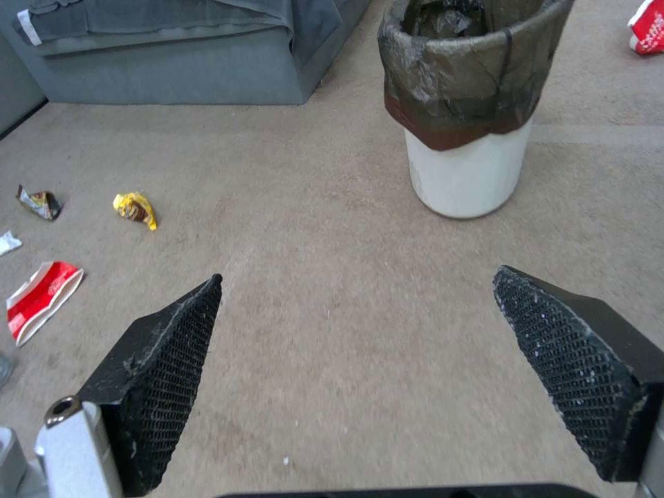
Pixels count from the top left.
I'd like to know which is nearer the camera: the yellow wrapper at pixel <134, 208> or the point at <213, 387>. Answer: the point at <213, 387>
I'd like to know which is nearer the camera: the point at <254, 261> or the bin at pixel <470, 167>. Answer: the bin at pixel <470, 167>
I'd like to know which is nearer the camera: the point at <20, 139> or the point at <57, 274>. Answer: the point at <57, 274>
I'd like to know which is nearer the camera: the point at <58, 234> or the point at <400, 417>. Answer: the point at <400, 417>
What's the distance from my viewpoint to the point at <122, 264>? (Unit: cm) Answer: 71.0 cm
I'd like to know the distance between the point at <20, 139> and the yellow wrapper at pixel <134, 208>. (Unit: cm) Answer: 91.1 cm
